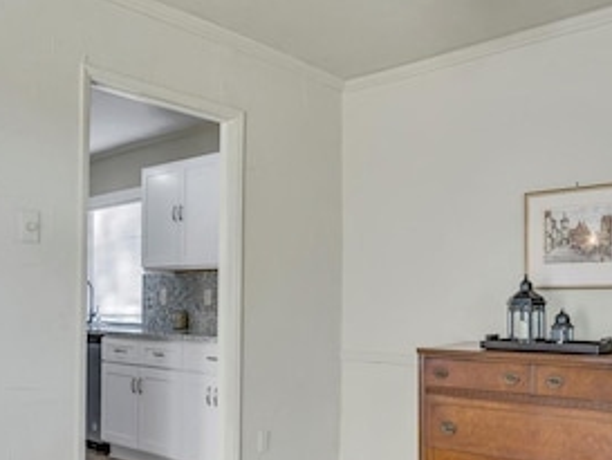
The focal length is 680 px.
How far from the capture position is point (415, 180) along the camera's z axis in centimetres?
399

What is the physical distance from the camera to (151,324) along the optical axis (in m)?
5.69

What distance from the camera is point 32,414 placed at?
8.82 ft

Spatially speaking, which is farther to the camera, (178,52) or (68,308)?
(178,52)

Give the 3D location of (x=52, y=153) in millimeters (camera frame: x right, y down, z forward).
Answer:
(-1028, -295, 2866)

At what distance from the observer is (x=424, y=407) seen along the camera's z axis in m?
3.11

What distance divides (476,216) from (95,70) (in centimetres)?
203

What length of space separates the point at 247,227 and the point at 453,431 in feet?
5.04

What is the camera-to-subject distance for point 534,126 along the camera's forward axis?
3531 millimetres

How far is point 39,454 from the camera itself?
8.83ft

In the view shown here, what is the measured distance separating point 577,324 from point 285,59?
214 cm

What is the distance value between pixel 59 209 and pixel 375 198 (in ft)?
6.42

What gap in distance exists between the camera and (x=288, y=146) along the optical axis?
4.01m

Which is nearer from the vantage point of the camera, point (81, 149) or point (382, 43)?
point (81, 149)

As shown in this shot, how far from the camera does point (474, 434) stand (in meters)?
2.92

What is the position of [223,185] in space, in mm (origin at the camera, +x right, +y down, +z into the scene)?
(-439, -223, 3708)

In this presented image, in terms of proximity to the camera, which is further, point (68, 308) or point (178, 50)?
point (178, 50)

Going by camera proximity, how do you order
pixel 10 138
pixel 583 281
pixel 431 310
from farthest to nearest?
pixel 431 310 → pixel 583 281 → pixel 10 138

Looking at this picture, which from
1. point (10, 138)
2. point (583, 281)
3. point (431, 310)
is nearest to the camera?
point (10, 138)

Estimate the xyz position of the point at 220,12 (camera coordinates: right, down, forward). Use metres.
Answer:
(-0.40, -1.02, 3.42)

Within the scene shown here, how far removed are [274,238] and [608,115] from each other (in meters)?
1.82

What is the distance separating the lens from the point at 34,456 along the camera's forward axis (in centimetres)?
268

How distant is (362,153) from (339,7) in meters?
1.10
